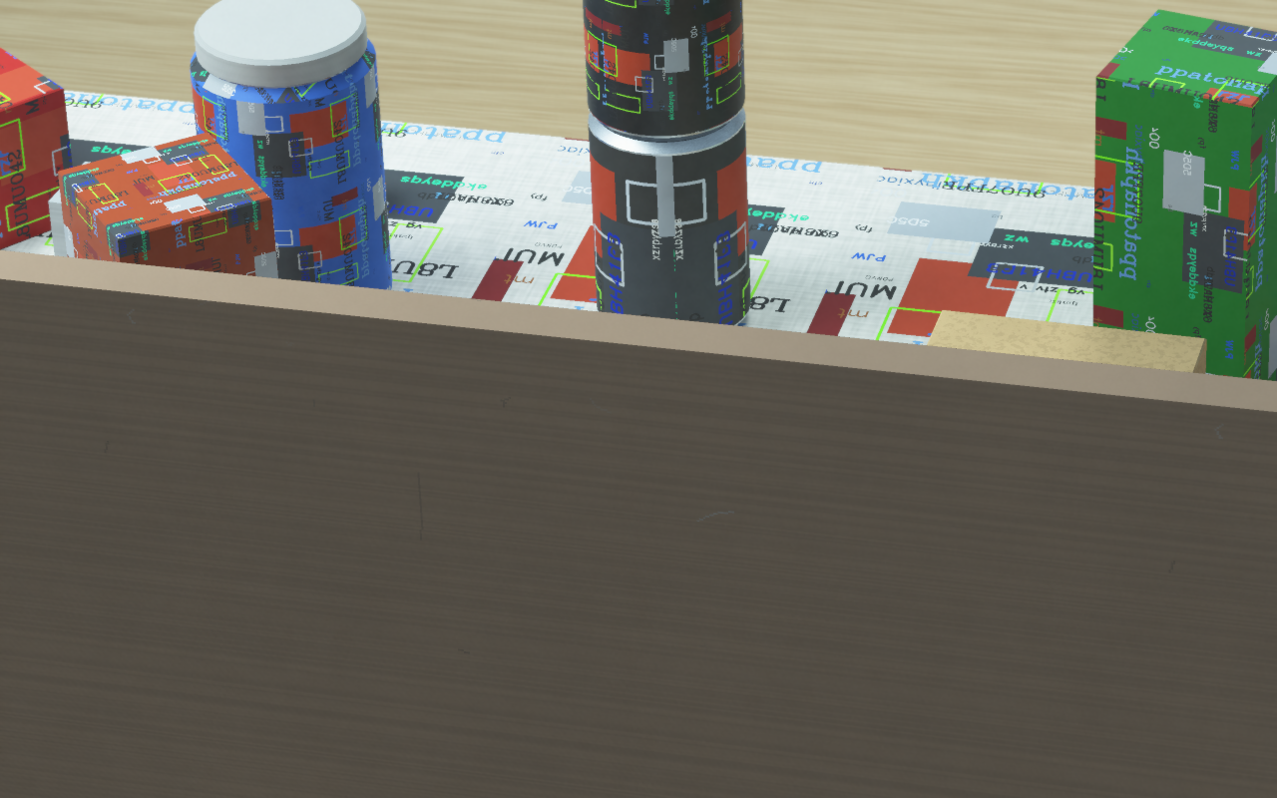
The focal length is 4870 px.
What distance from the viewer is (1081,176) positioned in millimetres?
4309

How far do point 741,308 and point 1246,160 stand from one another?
297mm

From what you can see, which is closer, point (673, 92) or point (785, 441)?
point (785, 441)

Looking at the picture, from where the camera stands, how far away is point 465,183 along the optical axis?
2461mm

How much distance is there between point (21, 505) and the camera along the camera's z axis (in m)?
1.810

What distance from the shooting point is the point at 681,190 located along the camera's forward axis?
2267 mm

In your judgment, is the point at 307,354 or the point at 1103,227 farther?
the point at 1103,227

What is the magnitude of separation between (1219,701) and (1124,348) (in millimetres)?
438

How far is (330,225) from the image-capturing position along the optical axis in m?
2.302

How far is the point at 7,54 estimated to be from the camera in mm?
2436

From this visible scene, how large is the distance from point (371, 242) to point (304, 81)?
0.100 metres

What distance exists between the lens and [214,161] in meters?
2.099

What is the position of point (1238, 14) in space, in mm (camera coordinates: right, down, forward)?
(563, -361, 4566)

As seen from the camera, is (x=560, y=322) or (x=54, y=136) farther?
(x=54, y=136)

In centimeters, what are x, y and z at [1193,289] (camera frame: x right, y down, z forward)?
(24.8, -4.9, 217.4)

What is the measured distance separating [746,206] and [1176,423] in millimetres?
665

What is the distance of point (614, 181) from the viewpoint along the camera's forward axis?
2.275 meters
